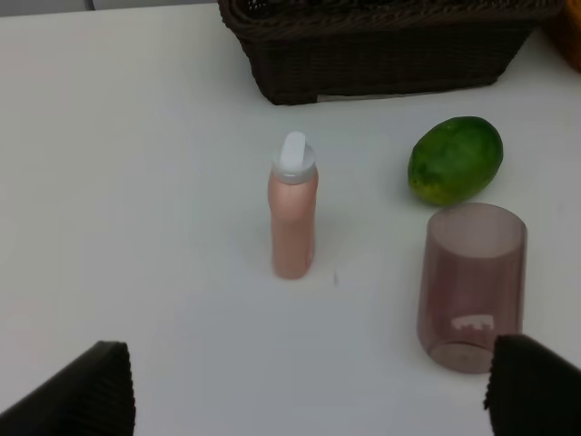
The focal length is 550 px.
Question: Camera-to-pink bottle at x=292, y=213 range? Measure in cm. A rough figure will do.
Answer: 35

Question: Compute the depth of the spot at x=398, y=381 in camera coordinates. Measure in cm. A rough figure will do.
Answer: 36

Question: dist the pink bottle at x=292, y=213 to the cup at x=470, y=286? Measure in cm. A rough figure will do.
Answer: 12

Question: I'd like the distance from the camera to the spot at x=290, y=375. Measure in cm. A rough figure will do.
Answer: 37

